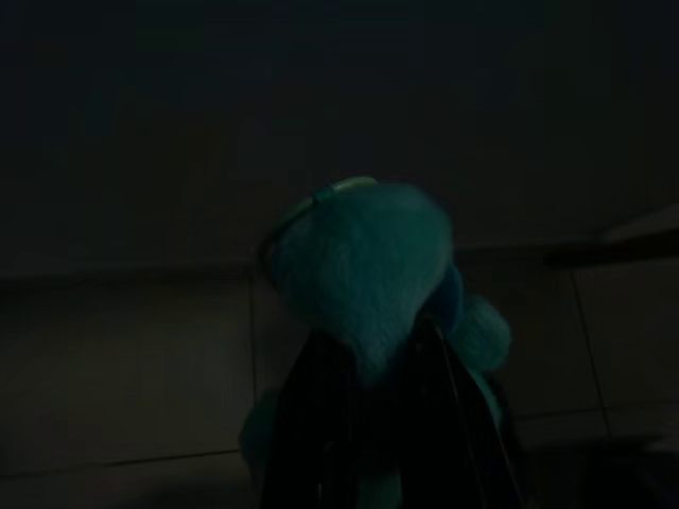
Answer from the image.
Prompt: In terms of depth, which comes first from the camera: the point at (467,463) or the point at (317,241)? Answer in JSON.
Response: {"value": "point at (467,463)"}

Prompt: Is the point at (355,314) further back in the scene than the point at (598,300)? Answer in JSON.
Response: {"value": false}

